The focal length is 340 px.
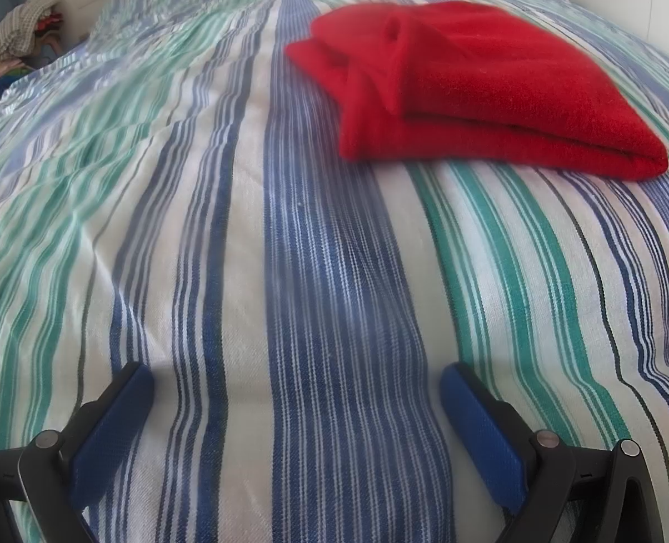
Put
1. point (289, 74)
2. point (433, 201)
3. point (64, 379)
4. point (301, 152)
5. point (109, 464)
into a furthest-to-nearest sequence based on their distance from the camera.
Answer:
1. point (289, 74)
2. point (301, 152)
3. point (433, 201)
4. point (64, 379)
5. point (109, 464)

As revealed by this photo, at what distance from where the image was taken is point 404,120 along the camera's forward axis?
0.126 meters

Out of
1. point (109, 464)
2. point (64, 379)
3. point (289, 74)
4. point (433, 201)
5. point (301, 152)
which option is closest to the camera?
point (109, 464)

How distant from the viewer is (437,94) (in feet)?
0.371

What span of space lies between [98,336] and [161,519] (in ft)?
0.218

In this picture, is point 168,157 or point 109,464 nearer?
point 109,464

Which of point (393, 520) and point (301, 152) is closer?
point (393, 520)

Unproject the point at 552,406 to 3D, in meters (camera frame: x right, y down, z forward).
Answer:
(0.067, 0.040, 0.082)

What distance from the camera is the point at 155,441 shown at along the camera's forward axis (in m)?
0.080

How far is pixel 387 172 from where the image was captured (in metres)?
0.141

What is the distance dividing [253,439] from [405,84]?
0.126 m

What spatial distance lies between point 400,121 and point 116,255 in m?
0.128

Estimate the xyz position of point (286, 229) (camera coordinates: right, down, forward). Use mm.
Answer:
(-17, -16, 124)

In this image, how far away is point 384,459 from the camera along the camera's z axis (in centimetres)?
7.9

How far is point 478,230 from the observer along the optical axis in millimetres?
119

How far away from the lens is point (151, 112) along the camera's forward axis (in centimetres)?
20.1

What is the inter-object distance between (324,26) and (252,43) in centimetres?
11.5

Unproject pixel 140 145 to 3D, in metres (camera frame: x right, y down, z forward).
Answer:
(-0.116, -0.077, 0.173)

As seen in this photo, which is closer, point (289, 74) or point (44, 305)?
point (44, 305)

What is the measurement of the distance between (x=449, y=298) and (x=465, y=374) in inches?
1.06

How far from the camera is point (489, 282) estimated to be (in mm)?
107

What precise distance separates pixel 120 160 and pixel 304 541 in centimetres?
20.5

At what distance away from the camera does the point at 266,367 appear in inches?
3.66
